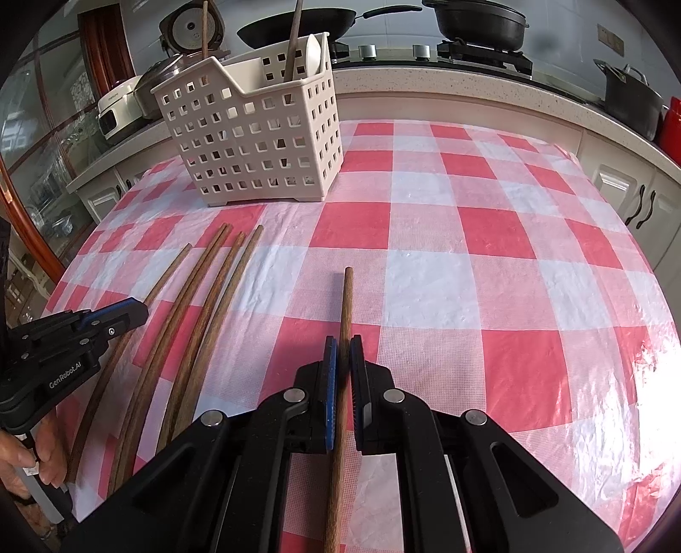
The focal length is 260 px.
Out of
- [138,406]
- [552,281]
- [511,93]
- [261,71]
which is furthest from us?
[511,93]

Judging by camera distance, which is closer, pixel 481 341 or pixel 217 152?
pixel 481 341

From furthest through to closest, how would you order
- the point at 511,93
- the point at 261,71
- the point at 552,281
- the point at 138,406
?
the point at 511,93 → the point at 261,71 → the point at 552,281 → the point at 138,406

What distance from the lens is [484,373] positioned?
0.113 metres

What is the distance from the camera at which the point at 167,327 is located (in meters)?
0.153

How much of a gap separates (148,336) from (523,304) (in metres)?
0.256

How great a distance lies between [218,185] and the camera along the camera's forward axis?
22.6cm

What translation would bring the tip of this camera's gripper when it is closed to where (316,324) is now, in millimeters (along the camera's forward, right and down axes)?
(16, -16, -12)

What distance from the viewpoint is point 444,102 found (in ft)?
1.035

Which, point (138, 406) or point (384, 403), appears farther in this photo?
point (138, 406)

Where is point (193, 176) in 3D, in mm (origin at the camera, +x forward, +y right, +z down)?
(221, -151, -106)

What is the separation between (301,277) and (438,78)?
35.2 cm

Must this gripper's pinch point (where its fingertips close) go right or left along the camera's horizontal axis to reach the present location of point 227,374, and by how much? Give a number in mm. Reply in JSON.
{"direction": "left", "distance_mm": 65}

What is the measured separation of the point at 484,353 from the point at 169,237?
11.54 inches

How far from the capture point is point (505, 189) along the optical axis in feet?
0.688

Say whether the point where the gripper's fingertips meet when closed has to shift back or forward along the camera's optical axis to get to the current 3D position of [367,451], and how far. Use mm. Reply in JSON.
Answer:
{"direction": "back", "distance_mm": 65}

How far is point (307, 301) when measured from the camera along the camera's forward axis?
156 mm

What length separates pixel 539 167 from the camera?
24.0 cm

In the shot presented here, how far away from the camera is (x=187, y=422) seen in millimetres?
110

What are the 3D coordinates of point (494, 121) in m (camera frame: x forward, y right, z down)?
(0.315, 0.247, -0.260)

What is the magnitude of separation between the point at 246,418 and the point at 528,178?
1.065 feet

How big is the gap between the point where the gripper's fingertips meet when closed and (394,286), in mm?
51

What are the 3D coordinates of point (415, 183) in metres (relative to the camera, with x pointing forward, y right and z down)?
(0.227, 0.068, -0.091)

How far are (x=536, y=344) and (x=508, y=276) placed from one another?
50 millimetres

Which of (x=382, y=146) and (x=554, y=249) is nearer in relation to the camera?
(x=554, y=249)

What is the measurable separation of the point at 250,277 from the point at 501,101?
0.421 m

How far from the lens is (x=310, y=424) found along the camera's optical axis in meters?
0.068
